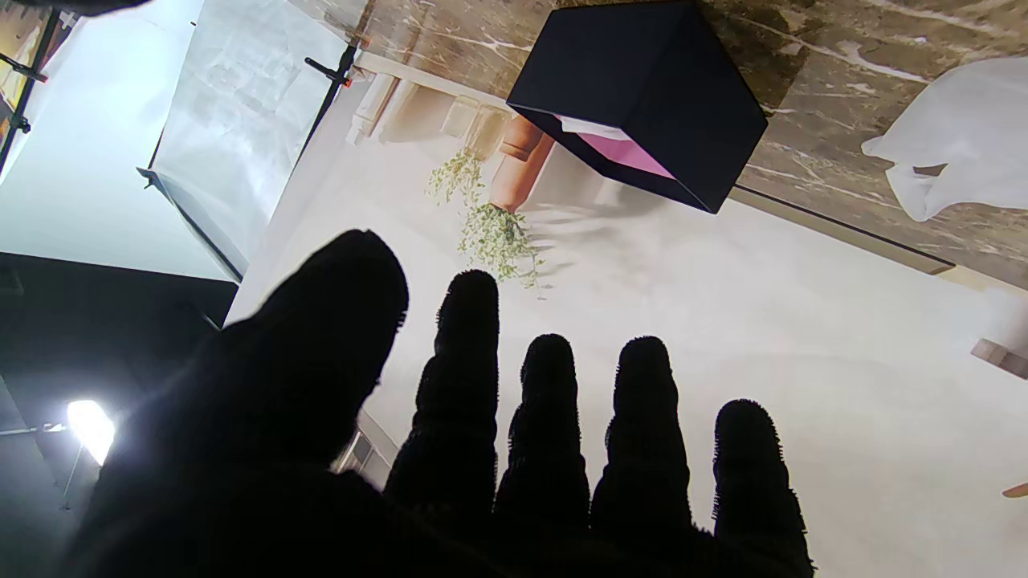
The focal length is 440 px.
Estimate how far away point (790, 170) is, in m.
0.379
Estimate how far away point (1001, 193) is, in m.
0.211
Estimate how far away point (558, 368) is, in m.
0.131
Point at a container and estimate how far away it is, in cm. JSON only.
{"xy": [642, 97], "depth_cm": 23.5}
